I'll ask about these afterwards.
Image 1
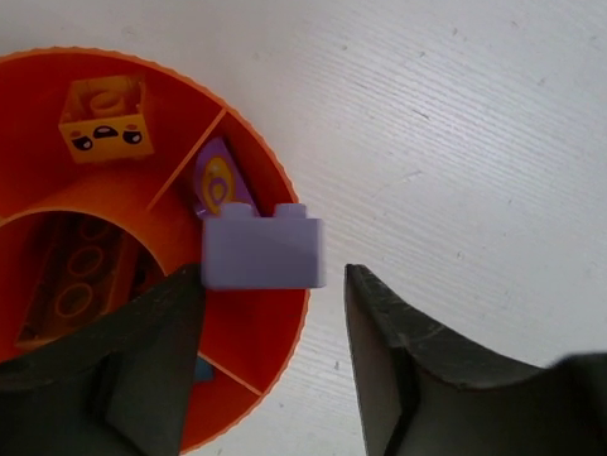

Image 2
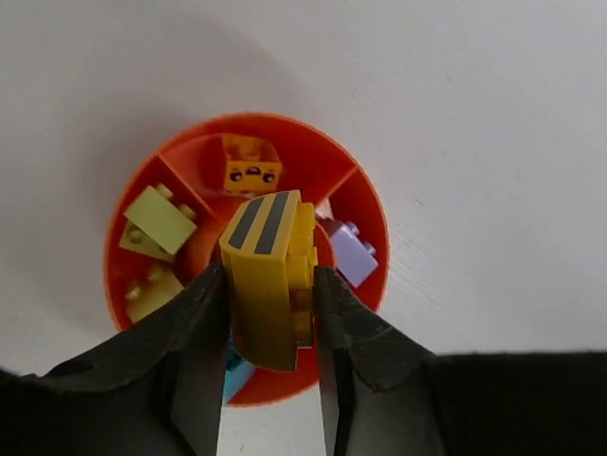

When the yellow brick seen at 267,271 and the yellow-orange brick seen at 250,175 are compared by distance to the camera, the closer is the yellow brick.
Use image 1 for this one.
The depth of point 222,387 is 7.6in.
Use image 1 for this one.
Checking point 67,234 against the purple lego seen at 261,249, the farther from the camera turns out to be point 67,234.
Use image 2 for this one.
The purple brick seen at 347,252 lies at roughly 10.5in from the camera.
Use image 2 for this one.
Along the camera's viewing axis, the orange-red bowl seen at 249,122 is 10.2in out.
